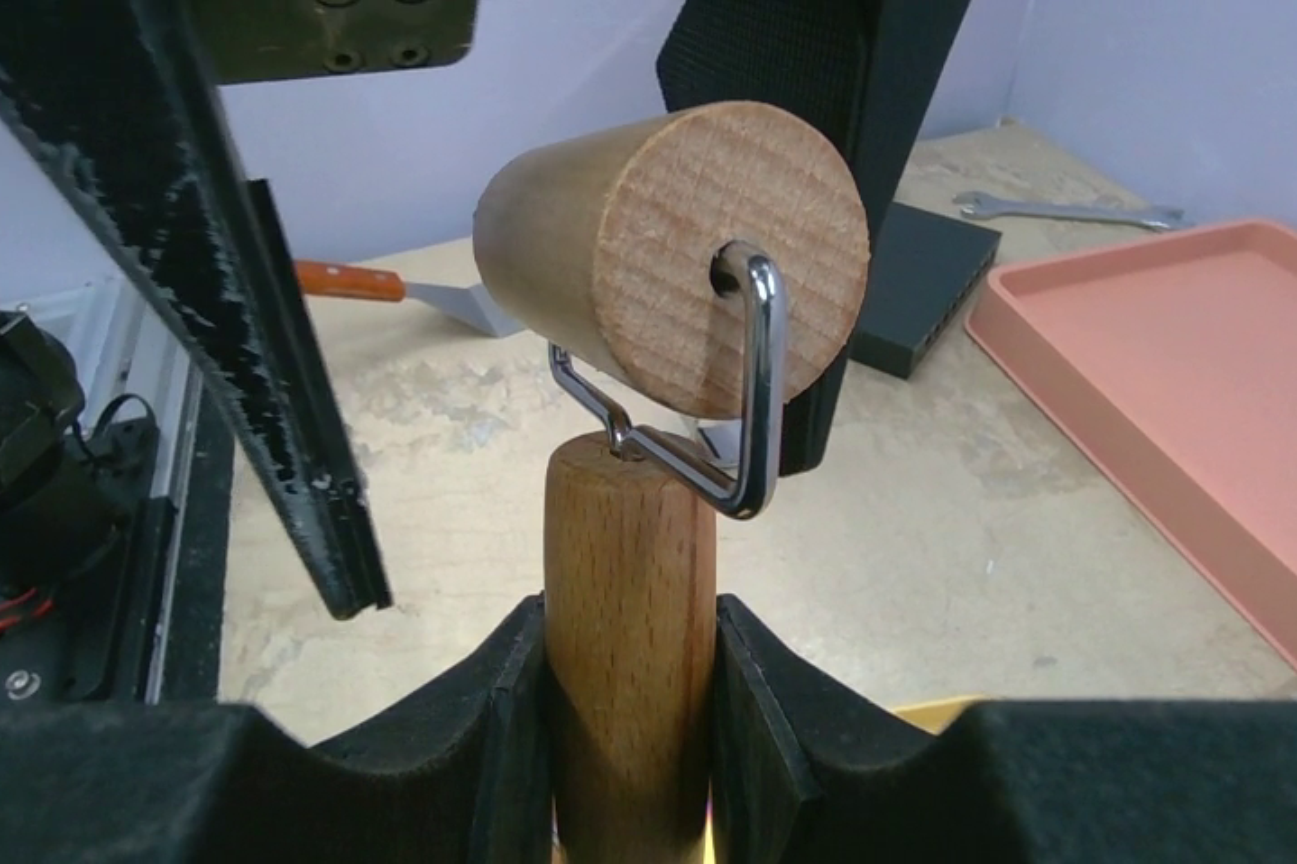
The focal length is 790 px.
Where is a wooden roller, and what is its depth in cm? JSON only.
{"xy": [610, 213], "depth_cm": 6.8}
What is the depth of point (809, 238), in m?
0.076
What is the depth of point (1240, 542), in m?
0.358
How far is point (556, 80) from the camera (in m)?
0.611
